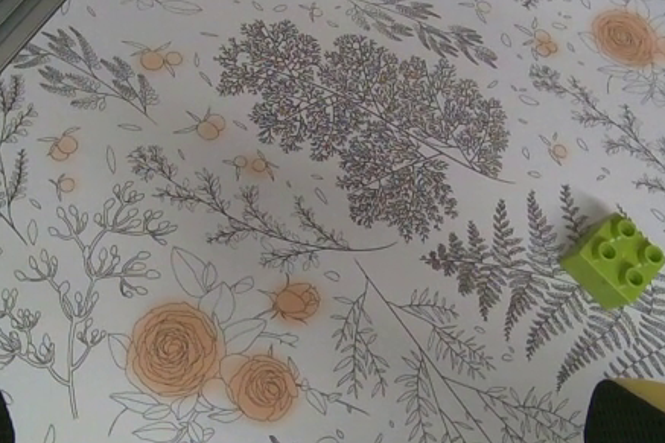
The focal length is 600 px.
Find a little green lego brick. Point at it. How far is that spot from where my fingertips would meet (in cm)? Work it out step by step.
Where the fingertips would meet: at (296, 409), depth ≈ 9.4 cm
Little green lego brick: at (615, 258), depth ≈ 26.5 cm
Forward = object depth − fingertip depth = 26.5 − 9.4 = 17.1 cm
Right of the fingertips ≈ 14.7 cm
Down from the fingertips ≈ -0.5 cm
Distance = √(forward² + right² + down²) = √(17.1² + 14.7² + (-0.5)²) = 22.6 cm
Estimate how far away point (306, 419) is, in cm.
24.8
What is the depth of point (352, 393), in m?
0.254
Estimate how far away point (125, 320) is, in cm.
25.4
